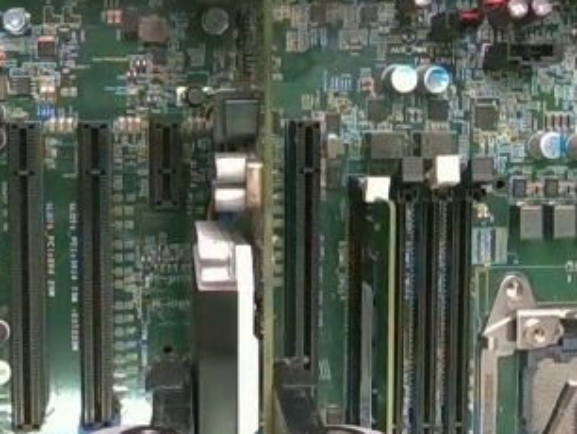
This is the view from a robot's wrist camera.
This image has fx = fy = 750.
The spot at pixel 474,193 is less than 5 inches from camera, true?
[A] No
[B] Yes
A
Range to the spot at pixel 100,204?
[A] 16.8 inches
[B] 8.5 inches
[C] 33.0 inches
B
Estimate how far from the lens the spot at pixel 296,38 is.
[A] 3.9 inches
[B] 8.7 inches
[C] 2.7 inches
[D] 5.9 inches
B
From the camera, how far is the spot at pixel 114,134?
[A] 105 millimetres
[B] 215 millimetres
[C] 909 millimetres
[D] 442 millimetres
B
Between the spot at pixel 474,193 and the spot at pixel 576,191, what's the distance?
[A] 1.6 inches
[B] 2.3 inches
A
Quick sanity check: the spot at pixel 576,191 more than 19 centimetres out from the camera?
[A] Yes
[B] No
A
